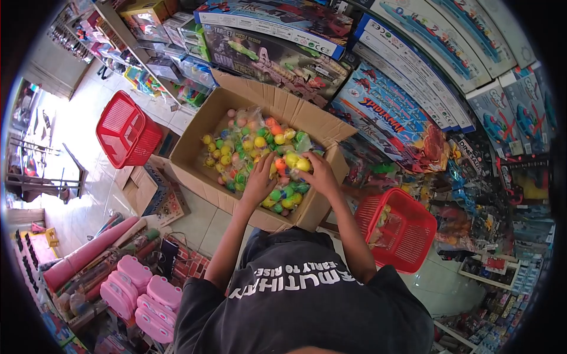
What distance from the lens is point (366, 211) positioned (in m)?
0.728

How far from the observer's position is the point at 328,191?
17.53 inches

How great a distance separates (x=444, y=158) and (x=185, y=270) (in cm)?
178.5

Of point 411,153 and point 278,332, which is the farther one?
point 411,153

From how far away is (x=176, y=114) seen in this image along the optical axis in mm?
1329

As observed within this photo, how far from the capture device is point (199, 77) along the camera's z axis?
77.1 cm

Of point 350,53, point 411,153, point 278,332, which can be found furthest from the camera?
point 411,153

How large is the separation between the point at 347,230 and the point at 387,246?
57.1 cm

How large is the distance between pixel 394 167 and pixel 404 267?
50.2 cm

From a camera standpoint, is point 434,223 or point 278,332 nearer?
point 278,332

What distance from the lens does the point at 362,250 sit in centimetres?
38.9

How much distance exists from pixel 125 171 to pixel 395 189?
5.284ft

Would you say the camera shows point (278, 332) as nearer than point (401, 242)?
Yes

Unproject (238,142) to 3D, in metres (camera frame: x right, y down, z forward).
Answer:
(-0.177, -0.136, 0.678)

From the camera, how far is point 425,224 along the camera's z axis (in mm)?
644

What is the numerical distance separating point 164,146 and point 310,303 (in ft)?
3.221

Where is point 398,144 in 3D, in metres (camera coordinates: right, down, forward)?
(0.358, -0.105, 0.484)

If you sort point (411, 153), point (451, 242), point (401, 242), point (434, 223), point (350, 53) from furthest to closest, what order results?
point (451, 242) → point (401, 242) → point (434, 223) → point (411, 153) → point (350, 53)

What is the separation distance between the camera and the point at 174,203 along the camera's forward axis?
119.7 cm

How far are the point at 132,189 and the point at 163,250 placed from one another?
58.6 centimetres

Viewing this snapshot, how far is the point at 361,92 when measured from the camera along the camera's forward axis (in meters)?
0.392

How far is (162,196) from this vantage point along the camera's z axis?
3.544 ft

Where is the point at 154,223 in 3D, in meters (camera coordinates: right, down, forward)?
(-1.161, 0.408, 1.283)
